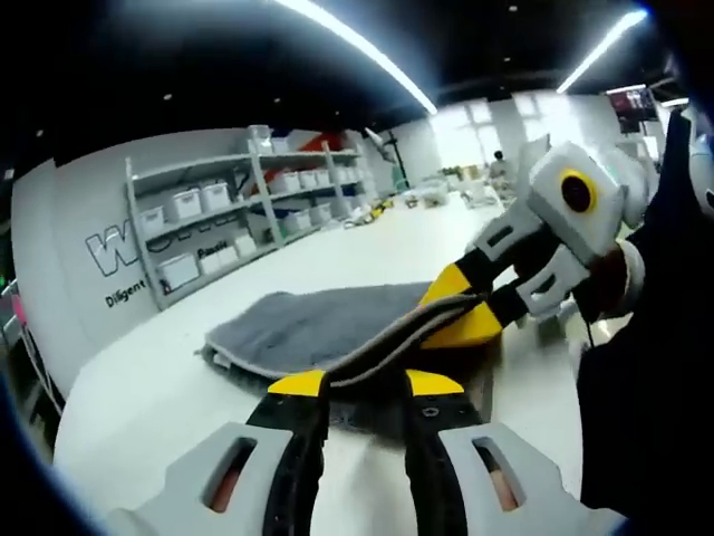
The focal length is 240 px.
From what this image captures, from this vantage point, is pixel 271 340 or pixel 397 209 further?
pixel 397 209

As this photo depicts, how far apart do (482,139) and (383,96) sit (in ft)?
8.51

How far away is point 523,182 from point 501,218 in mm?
1164

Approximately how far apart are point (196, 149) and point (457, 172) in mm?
3920

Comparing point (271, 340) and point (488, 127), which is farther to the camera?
point (488, 127)

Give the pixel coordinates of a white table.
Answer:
(145, 391)

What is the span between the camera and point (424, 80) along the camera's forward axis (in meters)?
3.40

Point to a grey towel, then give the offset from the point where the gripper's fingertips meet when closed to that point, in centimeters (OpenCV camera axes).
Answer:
(324,324), offset (-3.6, 0.7, 11.3)

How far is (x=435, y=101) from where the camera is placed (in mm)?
4457

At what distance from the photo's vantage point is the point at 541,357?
12.7 centimetres

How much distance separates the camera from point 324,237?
121.4 cm

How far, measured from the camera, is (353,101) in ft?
11.90

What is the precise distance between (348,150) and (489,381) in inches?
190.00

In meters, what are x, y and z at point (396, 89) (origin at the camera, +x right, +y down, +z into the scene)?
(0.671, -3.375, 3.551)

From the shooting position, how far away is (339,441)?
123 mm

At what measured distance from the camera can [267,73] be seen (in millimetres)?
1980

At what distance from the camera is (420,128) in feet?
16.83

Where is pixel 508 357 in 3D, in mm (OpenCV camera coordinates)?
(110, 67, 144)

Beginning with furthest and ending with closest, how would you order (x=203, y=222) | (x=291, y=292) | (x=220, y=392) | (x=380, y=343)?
(x=203, y=222) > (x=291, y=292) > (x=220, y=392) > (x=380, y=343)
